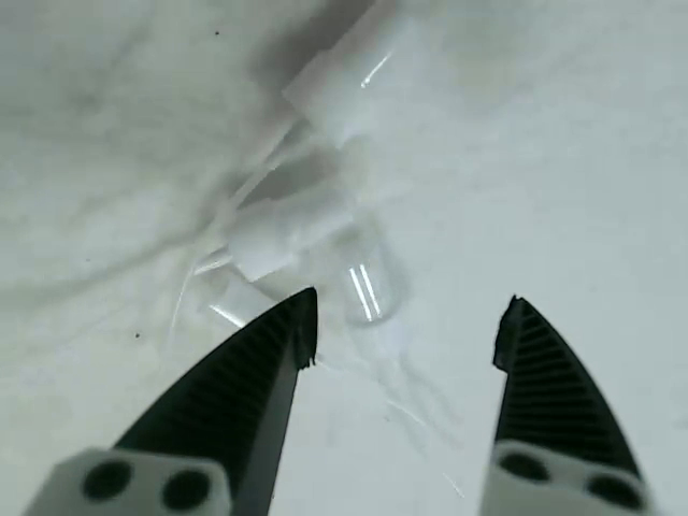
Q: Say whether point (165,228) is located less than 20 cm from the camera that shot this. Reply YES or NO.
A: YES.
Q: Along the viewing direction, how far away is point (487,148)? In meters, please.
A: 0.177 m.
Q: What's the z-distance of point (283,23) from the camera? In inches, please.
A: 5.7 in.
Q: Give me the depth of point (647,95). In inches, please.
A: 7.1 in.
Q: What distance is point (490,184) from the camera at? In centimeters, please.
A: 18.4 cm.
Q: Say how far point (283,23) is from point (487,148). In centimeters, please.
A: 8.3 cm.
